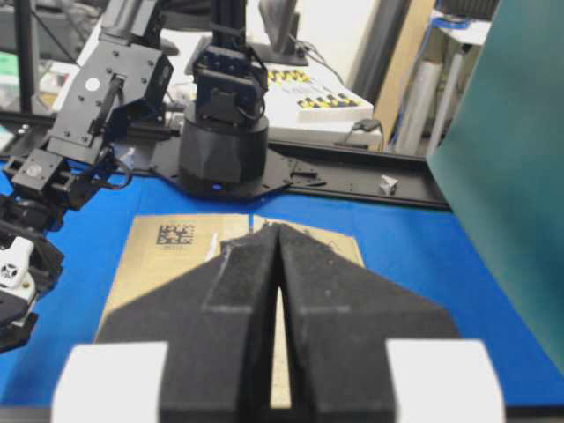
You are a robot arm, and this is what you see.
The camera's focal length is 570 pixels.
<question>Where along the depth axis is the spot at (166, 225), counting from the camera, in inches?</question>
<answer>Roughly 19.7 inches.</answer>
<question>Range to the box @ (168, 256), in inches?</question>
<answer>Roughly 18.1 inches from the viewpoint.</answer>
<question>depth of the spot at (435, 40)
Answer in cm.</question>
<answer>Depth: 267.9 centimetres.</answer>
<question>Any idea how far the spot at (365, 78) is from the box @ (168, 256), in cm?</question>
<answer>About 247.0 centimetres apart.</answer>
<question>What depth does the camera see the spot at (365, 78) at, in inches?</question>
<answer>Estimated at 109.0 inches.</answer>
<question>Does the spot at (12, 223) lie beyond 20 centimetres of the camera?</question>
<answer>Yes.</answer>
